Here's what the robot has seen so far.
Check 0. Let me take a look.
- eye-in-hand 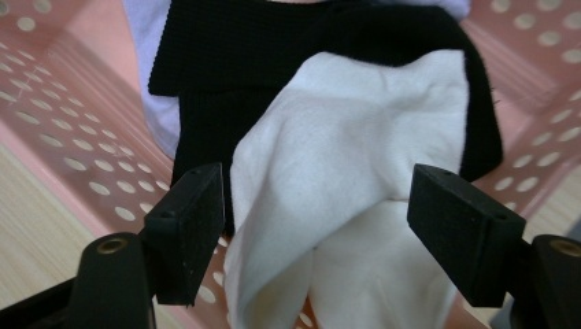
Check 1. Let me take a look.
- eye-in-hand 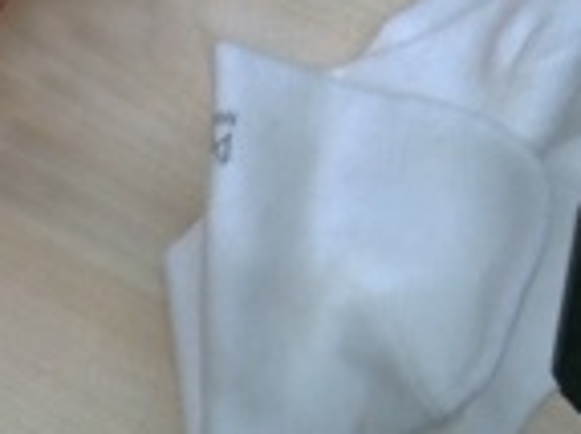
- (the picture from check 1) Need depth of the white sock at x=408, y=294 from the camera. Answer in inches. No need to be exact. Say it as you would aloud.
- six inches
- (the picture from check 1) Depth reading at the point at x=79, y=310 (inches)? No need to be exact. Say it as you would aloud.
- eight inches
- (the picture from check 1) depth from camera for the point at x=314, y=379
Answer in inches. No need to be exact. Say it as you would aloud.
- six inches
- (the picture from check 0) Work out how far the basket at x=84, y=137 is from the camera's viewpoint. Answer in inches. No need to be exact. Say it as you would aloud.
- six inches
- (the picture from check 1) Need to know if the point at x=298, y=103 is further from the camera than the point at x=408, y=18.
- no
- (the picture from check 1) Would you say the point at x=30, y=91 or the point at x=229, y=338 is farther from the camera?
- the point at x=30, y=91
